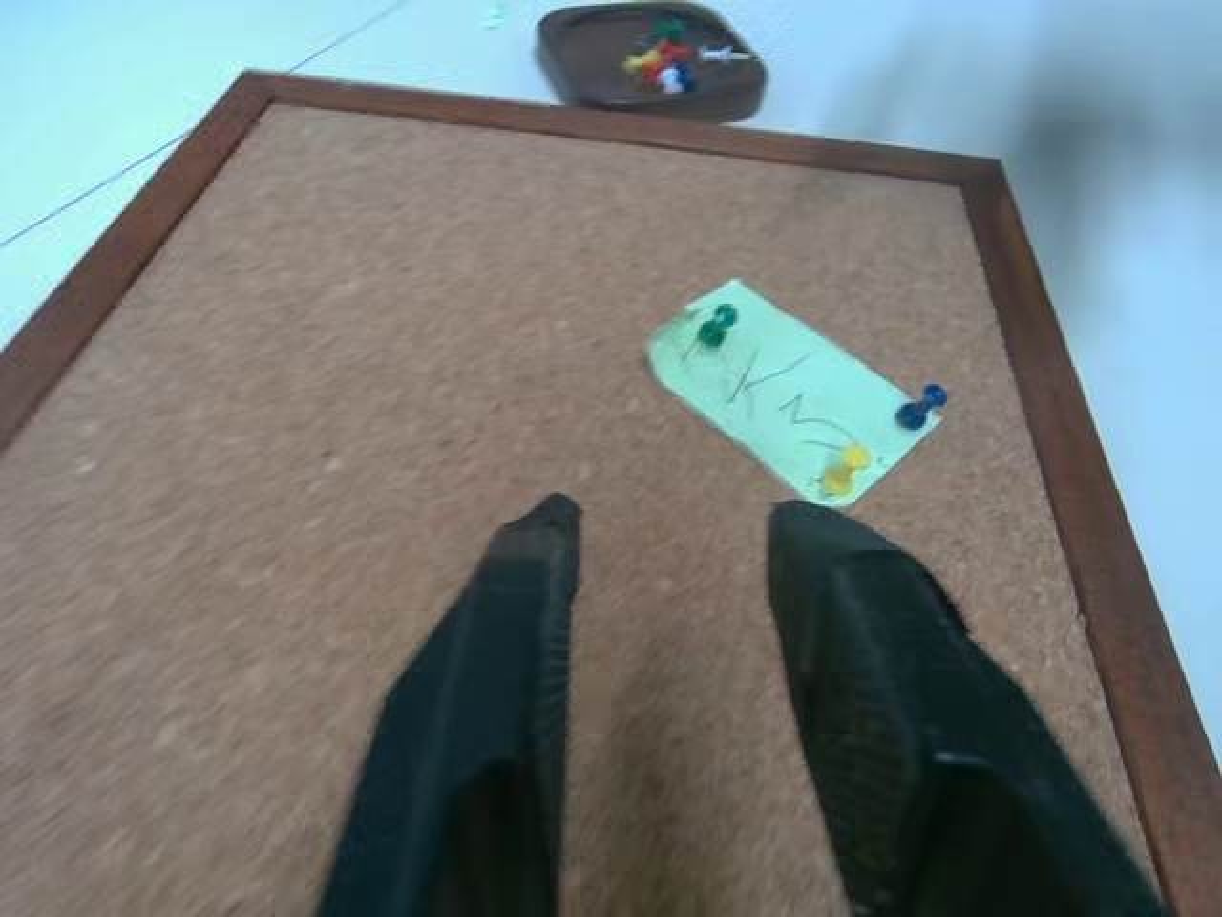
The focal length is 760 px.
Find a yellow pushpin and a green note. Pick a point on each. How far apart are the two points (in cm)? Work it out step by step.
Yellow pushpin: at (837, 478), depth ≈ 18.7 cm
Green note: at (795, 400), depth ≈ 20.5 cm
Difference in the image plane ≈ 2.2 cm
Depth difference = 20.5 - 18.7 = 1.8 cm
Total distance = sqrt(difference in the image plane^2 + depth difference^2) = sqrt(2.2^2 + 1.8^2) = 2.8 cm
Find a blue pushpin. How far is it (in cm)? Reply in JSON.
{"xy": [909, 415], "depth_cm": 20.0}
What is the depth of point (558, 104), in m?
0.319
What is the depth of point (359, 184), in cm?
25.3
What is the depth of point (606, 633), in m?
0.161
